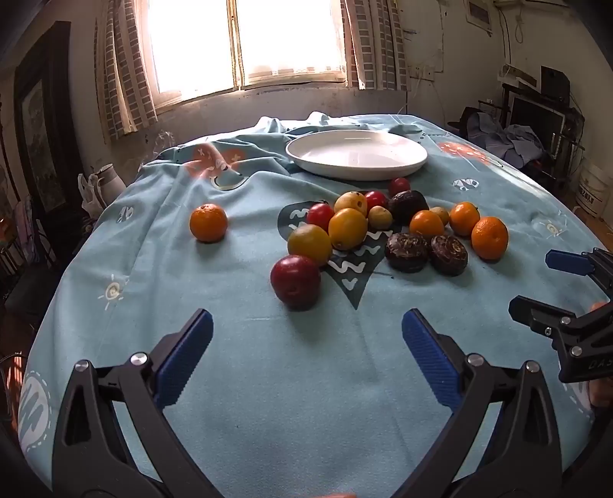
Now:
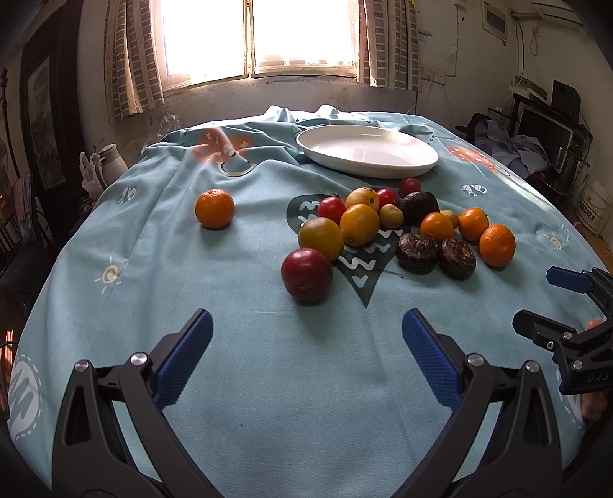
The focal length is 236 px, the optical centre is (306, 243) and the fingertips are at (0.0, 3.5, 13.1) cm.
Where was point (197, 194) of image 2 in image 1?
[191, 209]
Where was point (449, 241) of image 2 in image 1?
[438, 238]
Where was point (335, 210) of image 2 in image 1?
[324, 215]
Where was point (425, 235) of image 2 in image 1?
[413, 233]
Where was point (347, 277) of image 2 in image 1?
[337, 281]
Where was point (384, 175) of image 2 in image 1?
[374, 177]
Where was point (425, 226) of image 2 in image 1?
[414, 224]
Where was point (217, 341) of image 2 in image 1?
[215, 347]
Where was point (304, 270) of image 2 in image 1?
[292, 276]
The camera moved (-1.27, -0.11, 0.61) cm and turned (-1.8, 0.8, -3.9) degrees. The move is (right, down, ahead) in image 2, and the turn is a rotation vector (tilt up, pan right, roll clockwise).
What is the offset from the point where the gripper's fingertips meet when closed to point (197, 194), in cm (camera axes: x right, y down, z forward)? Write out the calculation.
Match in image 1: (191, 209)
Lens distortion: small
With the camera's turn undone = (191, 209) rotated by (1.8, -0.8, 3.9) degrees = (189, 193)
Shift in x = 189 − 197 = -8 px, too small to triangulate
Estimated depth ≈ 28.1 cm
Right of the camera ≈ -14.4 cm
Down from the camera ≈ -6.4 cm
From the fingertips = (right, down, depth) − fingertips = (-14.4, -6.4, 28.1) − (0.0, 3.5, 13.1) = (-14.4, -9.9, 15.0) cm
Between the fingers? no
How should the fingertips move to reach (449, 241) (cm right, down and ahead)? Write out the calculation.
Match in image 1: (438, 238)
Lens distortion: too large to triangulate
Estimated depth ≈ 19.5 cm
Right of the camera ≈ 13.6 cm
Down from the camera ≈ -0.1 cm
From the fingertips = (right, down, depth) − fingertips = (13.6, -0.1, 19.5) − (0.0, 3.5, 13.1) = (13.6, -3.6, 6.4) cm
Between the fingers? no
